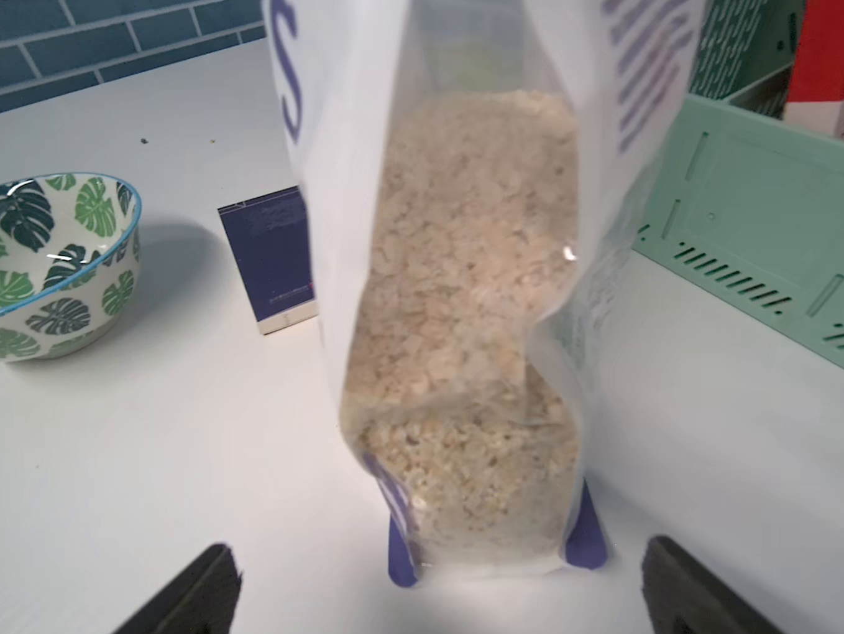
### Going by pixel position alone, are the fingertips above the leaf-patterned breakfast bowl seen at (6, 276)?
No.

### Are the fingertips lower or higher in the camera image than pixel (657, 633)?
In the camera image, the fingertips appear higher than pixel (657, 633).

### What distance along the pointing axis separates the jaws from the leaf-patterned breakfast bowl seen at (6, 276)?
16.2 cm.

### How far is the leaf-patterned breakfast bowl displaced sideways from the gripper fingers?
About 24.7 cm to the left.

